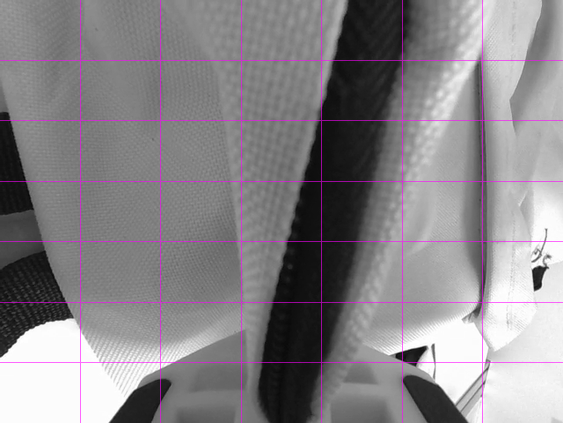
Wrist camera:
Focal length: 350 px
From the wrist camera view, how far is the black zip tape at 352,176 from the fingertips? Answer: 5.9 centimeters
